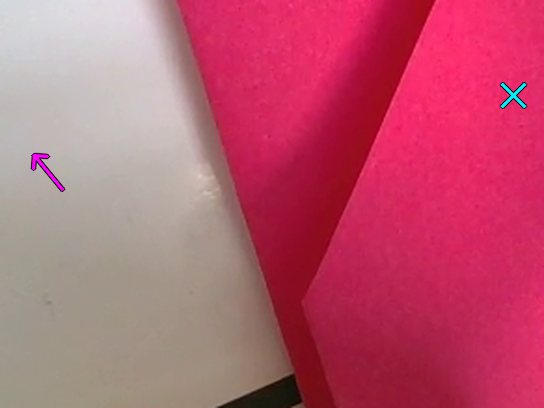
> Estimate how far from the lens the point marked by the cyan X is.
0.097 metres
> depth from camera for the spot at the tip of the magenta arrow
0.087 metres
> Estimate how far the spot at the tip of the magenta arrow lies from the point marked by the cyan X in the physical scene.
0.060 metres
